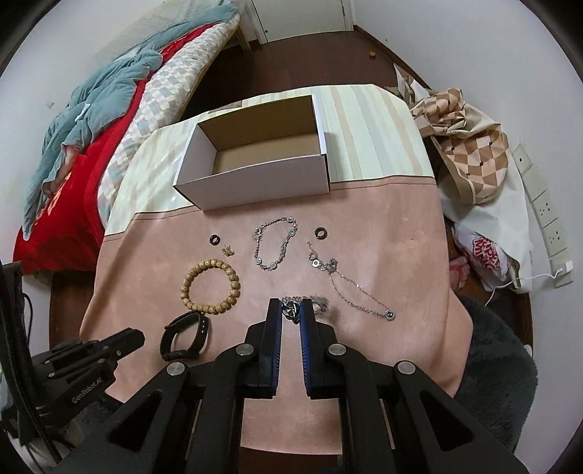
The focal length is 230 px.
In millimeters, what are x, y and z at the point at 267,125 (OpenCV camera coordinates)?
(-34, -163, 300)

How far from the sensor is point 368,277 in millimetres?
221

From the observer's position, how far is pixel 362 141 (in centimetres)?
28.9

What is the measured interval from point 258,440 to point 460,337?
259mm

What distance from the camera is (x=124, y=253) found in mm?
291

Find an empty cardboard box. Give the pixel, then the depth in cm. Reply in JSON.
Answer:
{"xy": [255, 179], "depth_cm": 23.8}

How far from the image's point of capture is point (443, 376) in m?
0.160

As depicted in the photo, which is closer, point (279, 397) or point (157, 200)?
point (279, 397)

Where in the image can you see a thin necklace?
[350, 288]

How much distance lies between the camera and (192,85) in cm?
60.5

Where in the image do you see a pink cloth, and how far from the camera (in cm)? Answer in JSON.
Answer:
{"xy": [383, 226], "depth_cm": 23.8}

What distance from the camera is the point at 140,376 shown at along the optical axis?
0.223 meters

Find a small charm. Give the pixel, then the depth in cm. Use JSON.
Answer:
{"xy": [228, 251], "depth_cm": 26.4}

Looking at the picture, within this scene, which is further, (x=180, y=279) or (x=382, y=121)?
(x=382, y=121)

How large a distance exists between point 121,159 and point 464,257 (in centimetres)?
96.7

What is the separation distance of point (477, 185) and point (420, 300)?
18.62 inches

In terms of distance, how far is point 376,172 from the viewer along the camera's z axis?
266mm

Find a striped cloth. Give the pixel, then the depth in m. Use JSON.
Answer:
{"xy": [365, 120], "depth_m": 0.302}

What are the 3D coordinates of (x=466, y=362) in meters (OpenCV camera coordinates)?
(0.199, 0.139, 0.167)

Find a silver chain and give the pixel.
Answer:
(292,310)

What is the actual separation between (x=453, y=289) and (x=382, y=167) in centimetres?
48.2

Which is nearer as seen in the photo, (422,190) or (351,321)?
(351,321)

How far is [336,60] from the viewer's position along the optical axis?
1182 mm
